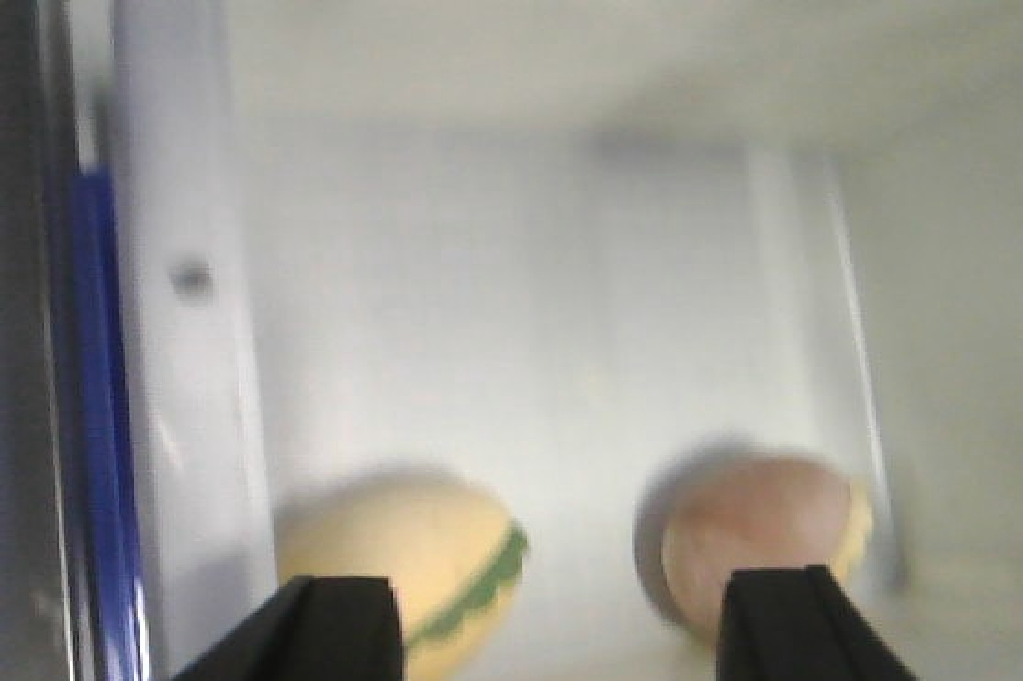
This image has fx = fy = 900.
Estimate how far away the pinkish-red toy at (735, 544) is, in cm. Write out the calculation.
Actual size ≈ 9.9 cm
Edge pixels: (665, 578), (858, 488)
Apparent size = √((858 - 665)² + (578 - 488)²) = 213 px
Distance from the camera = focal length · actual size / apparent size = 900 · 9.9 / 213 = 41.8 cm
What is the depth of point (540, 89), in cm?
37.8
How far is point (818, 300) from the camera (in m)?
0.49
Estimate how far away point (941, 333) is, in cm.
44.7
